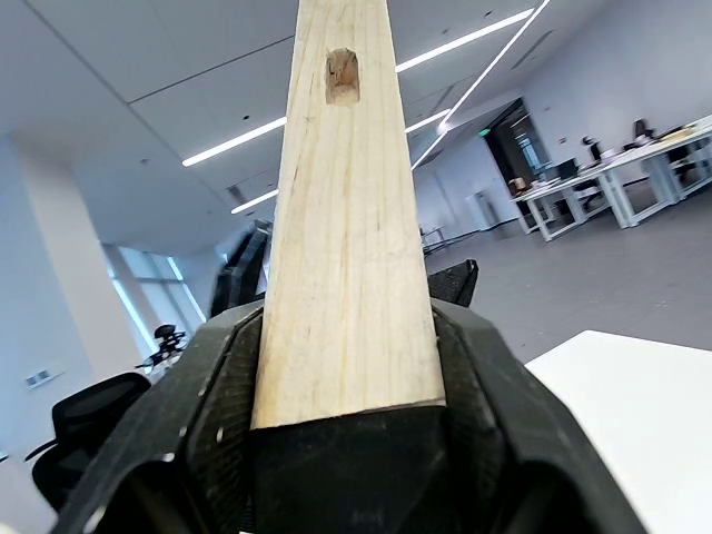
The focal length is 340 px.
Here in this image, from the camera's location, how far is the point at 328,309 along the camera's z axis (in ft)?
0.26

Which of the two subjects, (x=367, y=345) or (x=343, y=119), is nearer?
(x=367, y=345)

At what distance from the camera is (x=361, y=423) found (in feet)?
0.23

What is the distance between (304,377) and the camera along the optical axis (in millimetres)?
72

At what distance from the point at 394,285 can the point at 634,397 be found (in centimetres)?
57.7

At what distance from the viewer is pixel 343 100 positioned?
0.359ft

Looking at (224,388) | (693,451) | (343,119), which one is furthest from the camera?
(693,451)

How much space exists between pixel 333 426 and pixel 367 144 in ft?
0.26

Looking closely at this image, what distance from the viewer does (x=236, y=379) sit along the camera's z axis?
6.7cm

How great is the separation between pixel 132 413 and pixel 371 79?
115mm

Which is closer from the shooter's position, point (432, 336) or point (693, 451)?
point (432, 336)

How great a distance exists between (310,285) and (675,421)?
546 millimetres

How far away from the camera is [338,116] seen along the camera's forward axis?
106 millimetres

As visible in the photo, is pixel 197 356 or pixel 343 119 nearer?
pixel 197 356

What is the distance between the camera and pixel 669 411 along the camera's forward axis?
42.7 cm

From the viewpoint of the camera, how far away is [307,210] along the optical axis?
9.3 centimetres

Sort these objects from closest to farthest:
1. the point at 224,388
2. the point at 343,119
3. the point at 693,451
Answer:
the point at 224,388
the point at 343,119
the point at 693,451

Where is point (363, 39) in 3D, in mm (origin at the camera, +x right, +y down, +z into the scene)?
(4, -88, 120)

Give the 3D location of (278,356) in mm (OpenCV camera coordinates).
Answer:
(-16, 15, 75)

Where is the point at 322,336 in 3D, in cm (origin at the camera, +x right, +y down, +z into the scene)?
(-0.7, 1.1, 7.6)

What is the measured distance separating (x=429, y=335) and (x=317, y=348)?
0.082 ft

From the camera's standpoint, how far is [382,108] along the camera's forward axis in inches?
4.24

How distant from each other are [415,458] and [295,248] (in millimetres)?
56
